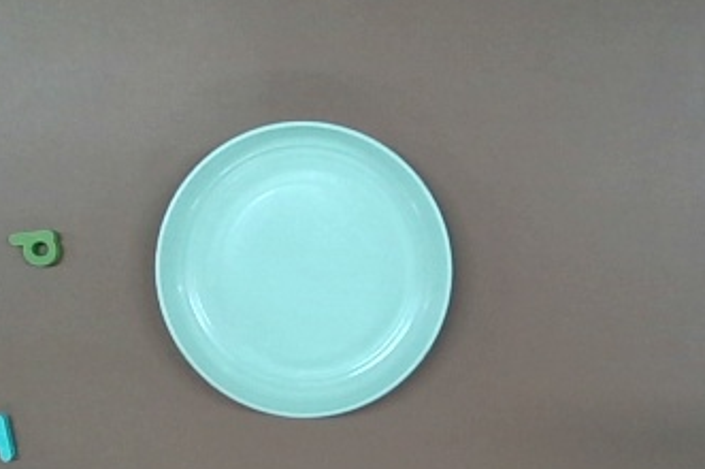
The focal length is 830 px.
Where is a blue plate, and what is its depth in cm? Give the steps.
Pixel: (303, 261)
Opposite edges: (156, 269), (450, 269)
Apparent size = 450 - 156 = 294 px
Actual size ≈ 19.8 cm
Depth = focal length · actual size / apparent size = 830 · 19.8 / 294 = 55.9 cm
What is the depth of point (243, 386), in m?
0.58
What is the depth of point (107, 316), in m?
0.59
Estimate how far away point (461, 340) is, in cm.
58.3
